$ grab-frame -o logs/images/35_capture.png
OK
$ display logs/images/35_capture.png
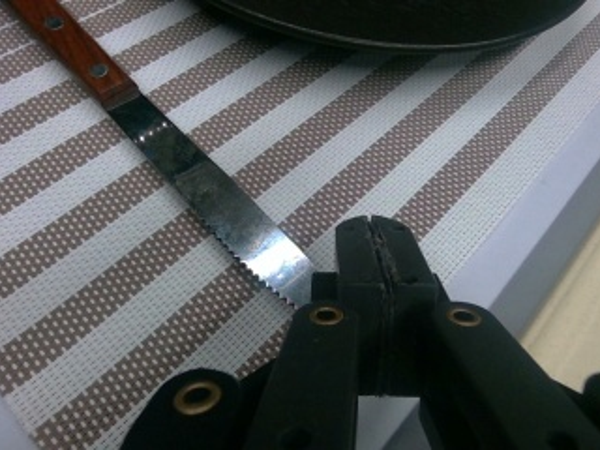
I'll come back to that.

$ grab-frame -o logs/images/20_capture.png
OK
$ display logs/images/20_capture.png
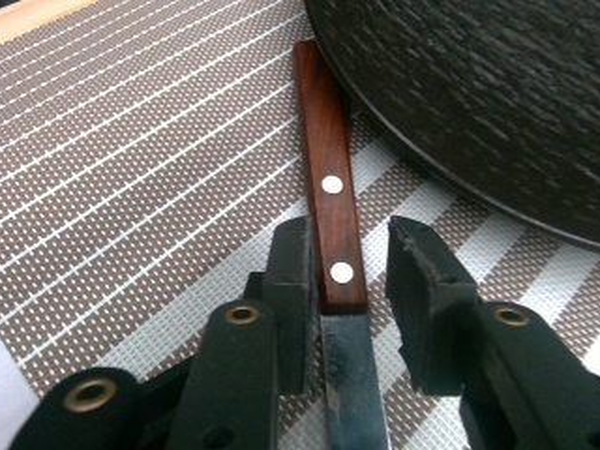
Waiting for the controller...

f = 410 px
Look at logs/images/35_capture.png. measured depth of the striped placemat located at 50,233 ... 0.121 meters
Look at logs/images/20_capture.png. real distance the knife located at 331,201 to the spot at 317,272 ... 0.018 meters
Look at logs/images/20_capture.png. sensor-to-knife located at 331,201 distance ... 0.101 meters
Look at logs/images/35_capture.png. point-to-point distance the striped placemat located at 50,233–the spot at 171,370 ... 0.054 meters
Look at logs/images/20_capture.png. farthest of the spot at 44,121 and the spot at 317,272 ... The spot at 44,121
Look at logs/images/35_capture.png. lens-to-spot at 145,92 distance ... 0.146 meters
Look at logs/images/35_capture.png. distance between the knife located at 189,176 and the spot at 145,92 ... 0.042 meters
